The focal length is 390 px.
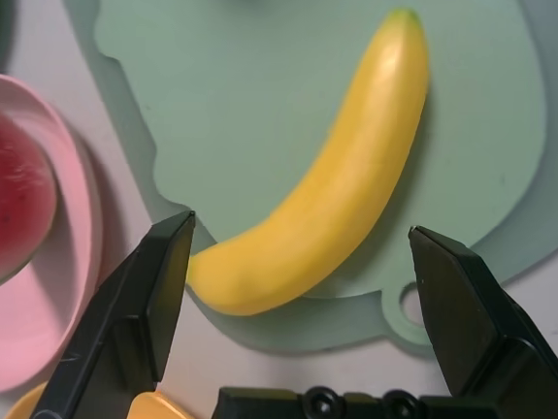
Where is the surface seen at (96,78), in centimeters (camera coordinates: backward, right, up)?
(-22.9, -11.1, 8.0)

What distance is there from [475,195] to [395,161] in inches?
1.49

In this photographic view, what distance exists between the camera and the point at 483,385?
0.086 metres

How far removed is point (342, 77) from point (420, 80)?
1.56 inches

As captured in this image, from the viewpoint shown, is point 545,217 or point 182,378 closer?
point 545,217

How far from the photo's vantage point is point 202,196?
0.658ft

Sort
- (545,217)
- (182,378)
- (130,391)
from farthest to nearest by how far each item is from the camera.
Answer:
(182,378) > (545,217) > (130,391)

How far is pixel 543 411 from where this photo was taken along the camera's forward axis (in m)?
0.073

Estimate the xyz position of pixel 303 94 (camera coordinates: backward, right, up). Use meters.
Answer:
(-0.182, 0.011, 0.054)

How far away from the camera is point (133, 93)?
0.219 metres

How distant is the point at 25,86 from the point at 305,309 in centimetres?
19.7

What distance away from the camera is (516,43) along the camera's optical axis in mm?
152

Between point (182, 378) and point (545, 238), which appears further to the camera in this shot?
point (182, 378)

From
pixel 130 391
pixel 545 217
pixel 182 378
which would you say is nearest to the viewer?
pixel 130 391

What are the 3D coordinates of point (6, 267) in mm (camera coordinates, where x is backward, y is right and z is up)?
(-186, -136, -29)

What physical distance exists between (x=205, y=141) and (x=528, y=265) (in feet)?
0.511

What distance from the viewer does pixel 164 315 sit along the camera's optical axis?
92 mm

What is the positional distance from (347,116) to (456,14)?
0.211 feet

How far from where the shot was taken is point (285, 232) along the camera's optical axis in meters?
0.157

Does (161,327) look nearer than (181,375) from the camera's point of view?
Yes

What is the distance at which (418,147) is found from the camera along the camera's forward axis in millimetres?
165

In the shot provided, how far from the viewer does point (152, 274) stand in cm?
9.0

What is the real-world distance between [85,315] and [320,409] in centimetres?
5.1
